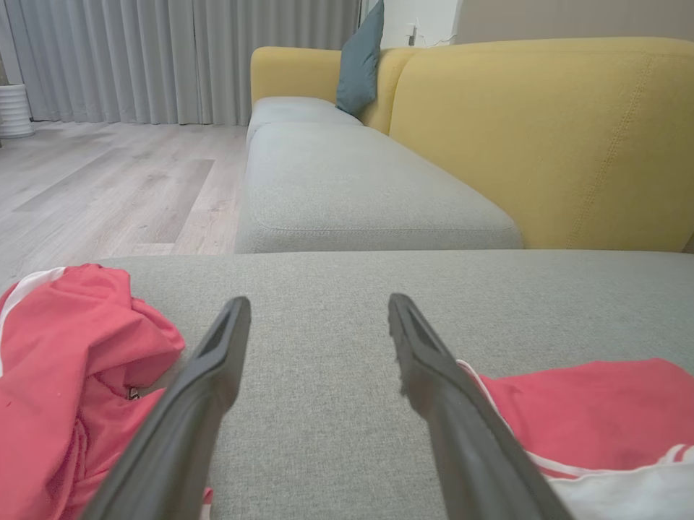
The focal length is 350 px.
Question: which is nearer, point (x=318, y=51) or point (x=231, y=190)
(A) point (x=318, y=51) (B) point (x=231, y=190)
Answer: (B) point (x=231, y=190)

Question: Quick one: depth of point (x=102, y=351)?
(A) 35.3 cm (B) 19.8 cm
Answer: (B) 19.8 cm

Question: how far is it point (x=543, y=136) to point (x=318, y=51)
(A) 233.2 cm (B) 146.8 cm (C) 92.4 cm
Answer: (A) 233.2 cm

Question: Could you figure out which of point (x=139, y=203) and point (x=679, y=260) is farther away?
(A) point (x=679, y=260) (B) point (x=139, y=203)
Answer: (B) point (x=139, y=203)

